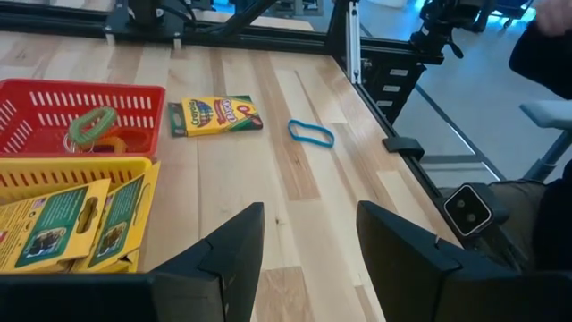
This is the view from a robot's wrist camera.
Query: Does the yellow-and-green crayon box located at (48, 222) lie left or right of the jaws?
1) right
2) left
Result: 2)
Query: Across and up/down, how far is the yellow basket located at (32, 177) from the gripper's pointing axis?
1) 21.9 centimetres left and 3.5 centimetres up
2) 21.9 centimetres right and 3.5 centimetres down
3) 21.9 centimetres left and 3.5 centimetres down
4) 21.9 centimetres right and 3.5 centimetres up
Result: 3)
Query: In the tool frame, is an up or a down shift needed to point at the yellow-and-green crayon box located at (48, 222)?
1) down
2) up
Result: 1)
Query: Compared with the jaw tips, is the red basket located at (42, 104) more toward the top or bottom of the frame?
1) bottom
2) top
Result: 2)
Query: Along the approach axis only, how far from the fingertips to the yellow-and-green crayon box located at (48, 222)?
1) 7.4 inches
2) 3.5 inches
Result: 2)
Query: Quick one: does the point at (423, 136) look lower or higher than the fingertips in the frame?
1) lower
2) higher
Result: 2)
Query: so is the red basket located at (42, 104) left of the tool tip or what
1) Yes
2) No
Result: 1)
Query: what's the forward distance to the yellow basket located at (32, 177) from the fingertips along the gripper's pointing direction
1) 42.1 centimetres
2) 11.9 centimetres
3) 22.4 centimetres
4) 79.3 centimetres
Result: 2)
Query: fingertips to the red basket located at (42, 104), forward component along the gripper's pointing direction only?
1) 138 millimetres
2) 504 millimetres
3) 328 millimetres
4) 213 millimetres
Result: 4)
